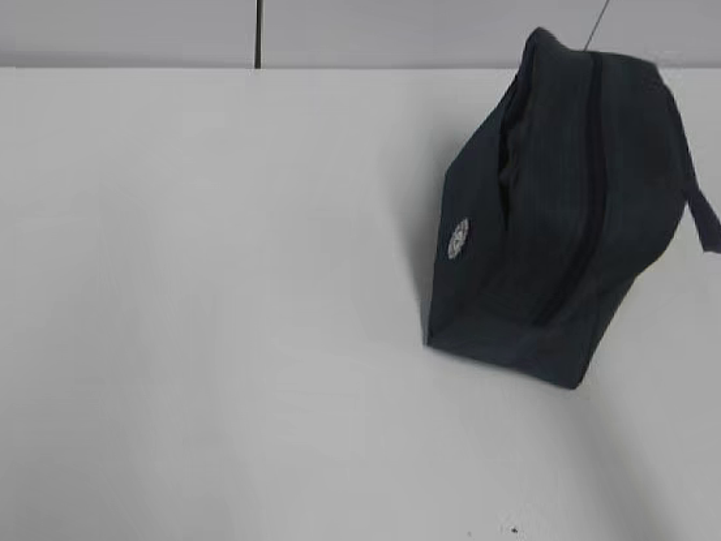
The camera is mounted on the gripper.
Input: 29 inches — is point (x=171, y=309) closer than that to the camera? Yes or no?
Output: yes
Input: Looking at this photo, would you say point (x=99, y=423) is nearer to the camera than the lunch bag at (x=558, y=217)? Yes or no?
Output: no
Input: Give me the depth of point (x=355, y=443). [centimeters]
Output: The depth is 42.8 centimeters.
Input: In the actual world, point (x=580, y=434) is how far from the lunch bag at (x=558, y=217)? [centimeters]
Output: About 17.6 centimeters, straight-line.
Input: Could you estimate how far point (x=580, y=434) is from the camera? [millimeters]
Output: I'd estimate 450 millimeters.
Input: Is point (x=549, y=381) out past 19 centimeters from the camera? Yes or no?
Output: yes
